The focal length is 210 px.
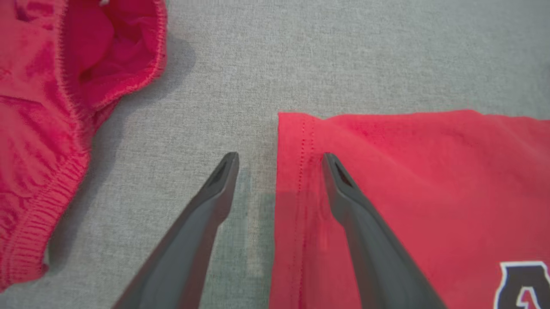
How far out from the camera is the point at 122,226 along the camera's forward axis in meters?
0.13

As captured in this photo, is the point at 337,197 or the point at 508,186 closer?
the point at 337,197

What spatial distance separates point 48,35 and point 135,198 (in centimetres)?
11.6

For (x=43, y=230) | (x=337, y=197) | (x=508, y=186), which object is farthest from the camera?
(x=508, y=186)

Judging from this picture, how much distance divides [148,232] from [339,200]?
11.6 cm

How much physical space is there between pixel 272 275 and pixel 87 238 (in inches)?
4.58

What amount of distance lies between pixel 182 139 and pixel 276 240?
8.9 centimetres

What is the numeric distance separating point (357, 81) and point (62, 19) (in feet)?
0.57

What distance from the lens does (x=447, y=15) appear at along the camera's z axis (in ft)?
0.61

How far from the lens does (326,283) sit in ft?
0.38

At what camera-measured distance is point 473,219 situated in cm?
12.4

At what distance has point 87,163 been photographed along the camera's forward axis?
0.12m

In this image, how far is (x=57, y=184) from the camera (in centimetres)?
11.4

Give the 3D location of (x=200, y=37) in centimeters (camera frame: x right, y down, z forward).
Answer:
(-5.8, -8.7, 16.3)

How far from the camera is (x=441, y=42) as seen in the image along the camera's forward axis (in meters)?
0.17

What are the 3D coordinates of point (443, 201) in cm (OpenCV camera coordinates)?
(10.4, 3.3, 12.6)

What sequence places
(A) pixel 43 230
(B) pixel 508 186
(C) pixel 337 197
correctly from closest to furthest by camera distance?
(C) pixel 337 197, (A) pixel 43 230, (B) pixel 508 186

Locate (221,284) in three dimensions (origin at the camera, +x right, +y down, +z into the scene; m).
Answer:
(-0.031, 0.080, 0.121)

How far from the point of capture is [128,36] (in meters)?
0.14

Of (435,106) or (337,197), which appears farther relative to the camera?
(435,106)

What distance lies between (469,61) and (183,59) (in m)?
0.23

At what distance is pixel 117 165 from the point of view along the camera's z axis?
135mm

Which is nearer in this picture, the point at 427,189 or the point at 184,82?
the point at 427,189
